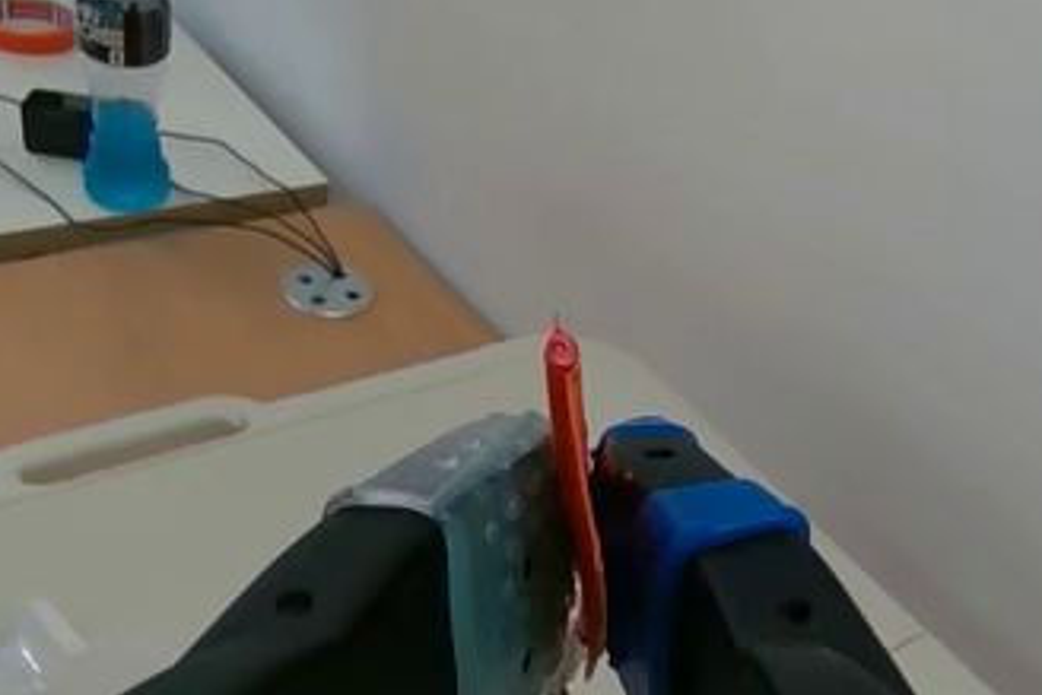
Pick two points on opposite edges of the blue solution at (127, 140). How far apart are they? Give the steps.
Actual span ~ 9.2 cm
Edges: (127, 99), (127, 211)
Apparent span = 211 - 99 = 112 px
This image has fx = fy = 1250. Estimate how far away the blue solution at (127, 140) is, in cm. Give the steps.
Distance = focal length * actual span / apparent span = 1250 * 9.2 / 112 = 102.7 cm
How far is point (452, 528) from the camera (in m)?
0.104
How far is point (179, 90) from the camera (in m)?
1.216
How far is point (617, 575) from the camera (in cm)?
11.9
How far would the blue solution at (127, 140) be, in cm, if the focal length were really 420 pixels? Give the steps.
Distance = focal length * actual span / apparent span = 420 * 9.2 / 112 = 34.5 cm
